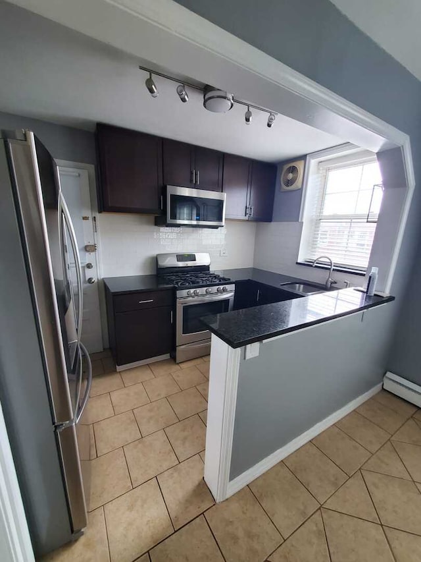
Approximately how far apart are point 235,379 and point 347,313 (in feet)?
2.93

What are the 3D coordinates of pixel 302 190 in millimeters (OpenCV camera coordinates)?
(1149, -1128, 2795)

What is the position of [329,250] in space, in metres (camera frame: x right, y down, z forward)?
(1.45, -0.37, 2.71)

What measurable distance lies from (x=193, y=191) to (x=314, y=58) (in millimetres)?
1605

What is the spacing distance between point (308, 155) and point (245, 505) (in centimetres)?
323

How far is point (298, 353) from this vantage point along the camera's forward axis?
1334mm

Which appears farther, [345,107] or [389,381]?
[389,381]

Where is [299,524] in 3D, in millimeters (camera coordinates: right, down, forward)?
(471, 1284, 1181)

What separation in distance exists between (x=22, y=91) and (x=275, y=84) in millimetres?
1789

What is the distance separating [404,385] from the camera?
82.3 inches

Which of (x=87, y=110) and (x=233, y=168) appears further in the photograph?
(x=233, y=168)

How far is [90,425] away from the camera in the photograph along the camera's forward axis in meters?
1.73

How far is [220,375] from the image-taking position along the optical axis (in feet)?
3.62

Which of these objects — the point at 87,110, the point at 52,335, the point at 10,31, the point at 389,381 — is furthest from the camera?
the point at 389,381

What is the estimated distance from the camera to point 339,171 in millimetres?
2549

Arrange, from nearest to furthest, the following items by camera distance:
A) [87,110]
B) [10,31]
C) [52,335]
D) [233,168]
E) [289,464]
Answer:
[52,335] < [10,31] < [289,464] < [87,110] < [233,168]

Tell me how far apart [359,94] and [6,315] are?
1.87 metres

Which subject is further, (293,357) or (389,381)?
(389,381)

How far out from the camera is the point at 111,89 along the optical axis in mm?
1497

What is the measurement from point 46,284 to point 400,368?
2879 millimetres

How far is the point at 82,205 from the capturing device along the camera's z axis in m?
2.33

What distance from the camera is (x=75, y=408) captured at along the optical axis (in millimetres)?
1003

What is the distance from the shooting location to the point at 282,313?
52.5 inches
